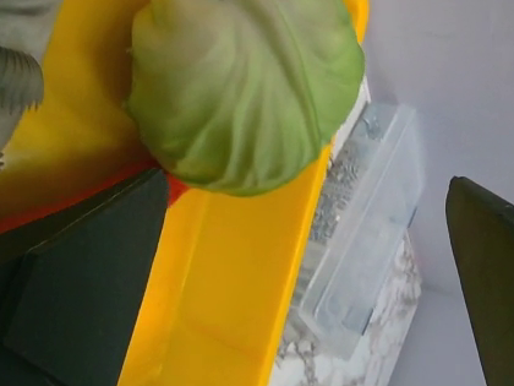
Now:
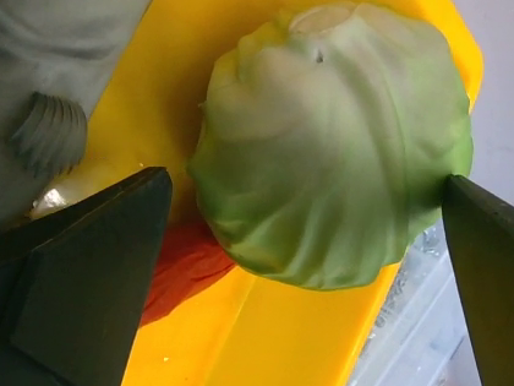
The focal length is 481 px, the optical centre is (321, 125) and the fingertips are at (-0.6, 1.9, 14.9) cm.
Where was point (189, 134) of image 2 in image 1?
[121, 79]
